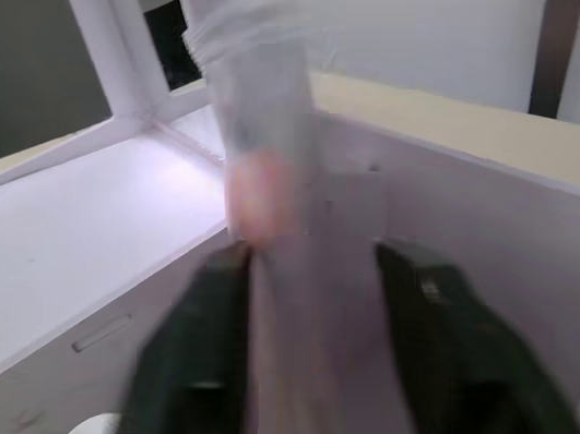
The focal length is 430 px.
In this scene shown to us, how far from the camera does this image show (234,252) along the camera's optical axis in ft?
0.279

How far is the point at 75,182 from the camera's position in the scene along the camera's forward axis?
0.745ft

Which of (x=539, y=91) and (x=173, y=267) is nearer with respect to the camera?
(x=173, y=267)

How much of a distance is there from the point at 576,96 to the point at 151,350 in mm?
701

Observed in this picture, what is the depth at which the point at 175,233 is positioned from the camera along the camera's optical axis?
0.165m

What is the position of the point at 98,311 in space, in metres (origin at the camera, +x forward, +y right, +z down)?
(0.132, -0.060, 0.030)

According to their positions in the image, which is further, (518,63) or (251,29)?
(518,63)

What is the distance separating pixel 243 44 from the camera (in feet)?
0.303

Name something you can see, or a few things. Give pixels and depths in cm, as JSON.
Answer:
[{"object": "white organizer lid", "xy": [69, 219], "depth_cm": 19.4}]

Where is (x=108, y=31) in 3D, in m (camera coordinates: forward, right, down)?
(0.241, -0.105, -0.108)

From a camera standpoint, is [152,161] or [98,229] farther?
[152,161]

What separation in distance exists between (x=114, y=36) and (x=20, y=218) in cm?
11.8

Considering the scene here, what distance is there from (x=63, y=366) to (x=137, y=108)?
0.183 meters

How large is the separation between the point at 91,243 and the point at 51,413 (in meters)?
0.066

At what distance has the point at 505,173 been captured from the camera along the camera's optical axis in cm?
15.2

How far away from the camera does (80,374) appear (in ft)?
0.440

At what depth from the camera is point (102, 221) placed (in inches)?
7.33

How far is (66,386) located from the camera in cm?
13.3
